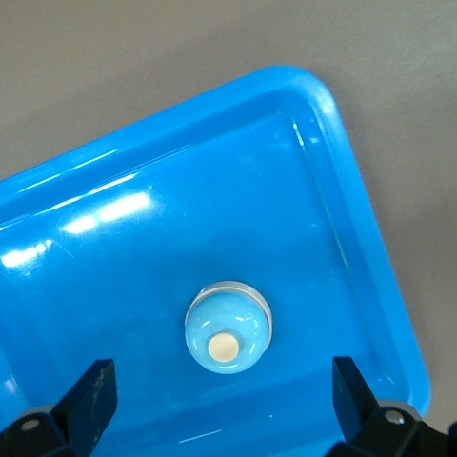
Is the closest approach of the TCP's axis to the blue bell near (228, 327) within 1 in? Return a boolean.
True
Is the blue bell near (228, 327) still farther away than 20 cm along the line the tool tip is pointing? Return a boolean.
False
